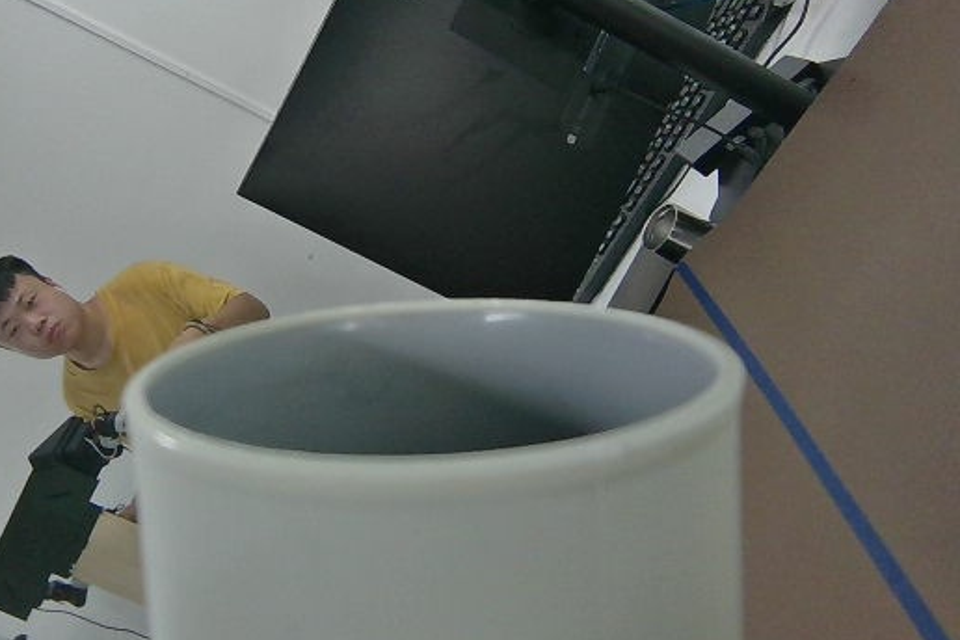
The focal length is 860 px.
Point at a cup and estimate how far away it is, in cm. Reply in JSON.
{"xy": [441, 477], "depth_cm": 10.2}
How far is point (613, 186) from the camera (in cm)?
78.5
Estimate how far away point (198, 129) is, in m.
2.609
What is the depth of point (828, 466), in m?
0.467
